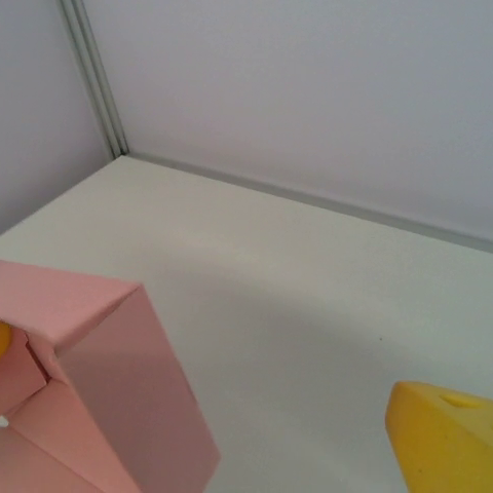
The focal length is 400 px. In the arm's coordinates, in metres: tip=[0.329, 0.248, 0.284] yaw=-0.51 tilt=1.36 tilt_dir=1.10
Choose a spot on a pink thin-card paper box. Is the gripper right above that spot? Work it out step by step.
Pink thin-card paper box: pixel (88, 385)
Where the gripper would land: below the image
Gap right in the image ~ -0.037 m
Gap up in the image ~ 0.021 m
Image right, in the arm's axes = (cos(yaw), sin(yaw)) = (cos(-0.51), sin(-0.51)) = (0.873, -0.488)
Image up, in the arm's axes = (-sin(yaw), cos(yaw)) = (0.488, 0.873)
Move = gap right * image right + gap up * image up = -0.037 * (0.873, -0.488) + 0.021 * (0.488, 0.873) = (-0.022, 0.036) m
Target = tip + move = (0.329, 0.248) + (-0.022, 0.036) = (0.307, 0.284) m
Distance to move = sqrt((-0.022)**2 + 0.036**2) = 0.042 m
Lined up (within 0.02 m)? 0.042 >= 0.02, so no
